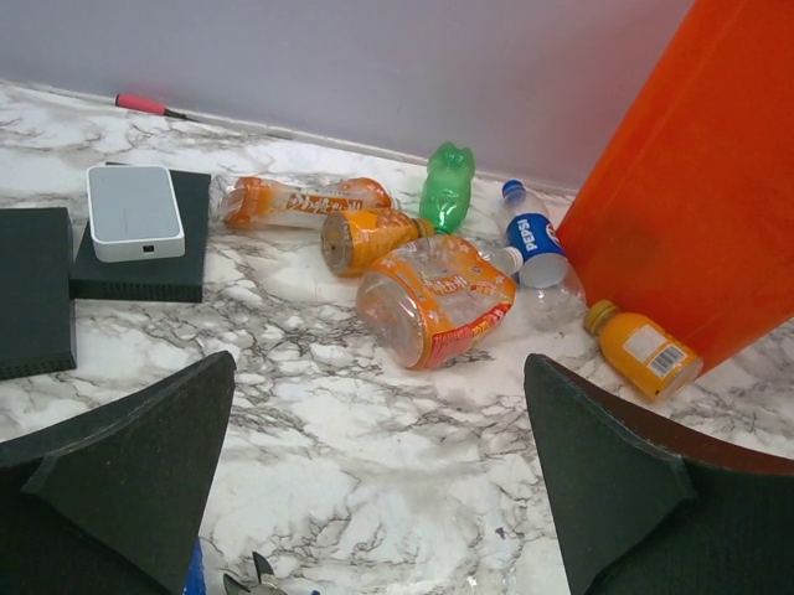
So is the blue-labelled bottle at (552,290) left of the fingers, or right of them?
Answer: right
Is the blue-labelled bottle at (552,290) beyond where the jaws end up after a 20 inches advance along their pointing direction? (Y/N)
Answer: N
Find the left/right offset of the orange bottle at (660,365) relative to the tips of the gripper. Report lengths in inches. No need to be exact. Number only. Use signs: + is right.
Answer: 10
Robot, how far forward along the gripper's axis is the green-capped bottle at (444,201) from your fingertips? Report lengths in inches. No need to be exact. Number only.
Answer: 15
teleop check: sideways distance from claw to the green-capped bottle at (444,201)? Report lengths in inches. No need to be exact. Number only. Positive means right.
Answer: 2
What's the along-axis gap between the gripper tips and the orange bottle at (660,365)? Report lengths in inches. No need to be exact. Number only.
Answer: 7
